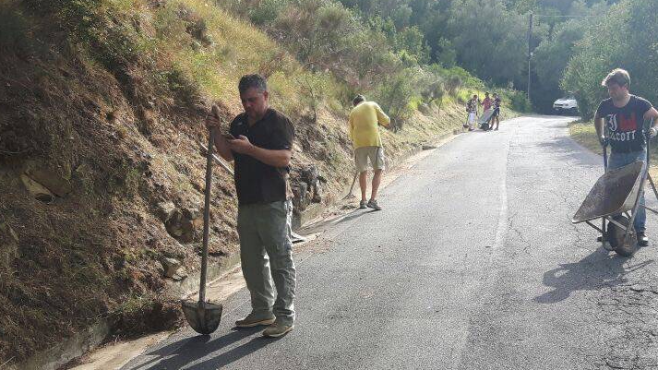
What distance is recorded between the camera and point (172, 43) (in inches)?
467

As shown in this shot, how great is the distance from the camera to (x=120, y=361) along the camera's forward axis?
5489 mm

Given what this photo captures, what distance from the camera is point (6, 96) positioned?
702 centimetres

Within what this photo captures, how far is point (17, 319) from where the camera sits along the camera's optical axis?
17.5ft

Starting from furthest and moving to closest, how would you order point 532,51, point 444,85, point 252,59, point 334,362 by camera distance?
point 532,51
point 444,85
point 252,59
point 334,362

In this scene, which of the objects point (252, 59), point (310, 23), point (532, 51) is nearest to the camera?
point (252, 59)

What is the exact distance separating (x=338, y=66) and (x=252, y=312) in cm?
1711

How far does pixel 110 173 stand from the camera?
24.9ft

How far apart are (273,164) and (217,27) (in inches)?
430

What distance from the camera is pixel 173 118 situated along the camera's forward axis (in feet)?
32.8

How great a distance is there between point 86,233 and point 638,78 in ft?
81.3

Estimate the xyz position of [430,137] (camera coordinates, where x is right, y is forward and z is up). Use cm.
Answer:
(404, 2876, 190)

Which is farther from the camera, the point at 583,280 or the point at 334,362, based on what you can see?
the point at 583,280

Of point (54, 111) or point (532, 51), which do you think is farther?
point (532, 51)

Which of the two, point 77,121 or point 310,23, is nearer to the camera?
point 77,121

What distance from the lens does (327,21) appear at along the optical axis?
80.1ft

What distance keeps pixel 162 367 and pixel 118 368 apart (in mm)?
352

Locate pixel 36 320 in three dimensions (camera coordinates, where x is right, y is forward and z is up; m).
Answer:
(-2.18, 5.46, -1.01)

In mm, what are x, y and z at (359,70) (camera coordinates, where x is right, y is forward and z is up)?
(1015, 24028, 3765)

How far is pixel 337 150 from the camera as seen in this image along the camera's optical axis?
15.5 metres

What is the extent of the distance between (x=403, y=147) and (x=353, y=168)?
298 inches

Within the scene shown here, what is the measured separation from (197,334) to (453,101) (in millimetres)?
40269

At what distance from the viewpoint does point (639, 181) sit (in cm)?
753
